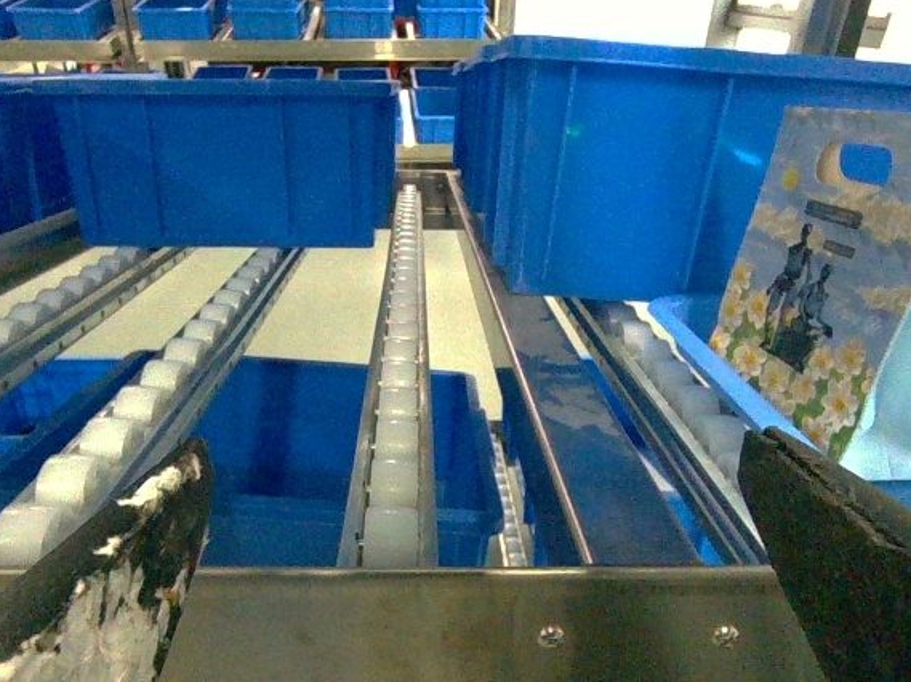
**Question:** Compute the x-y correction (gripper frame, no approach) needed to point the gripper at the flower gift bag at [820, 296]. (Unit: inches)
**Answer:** right: 7.0 inches; down: 3.1 inches

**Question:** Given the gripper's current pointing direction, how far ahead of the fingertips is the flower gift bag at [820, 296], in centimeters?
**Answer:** approximately 18.7 centimeters

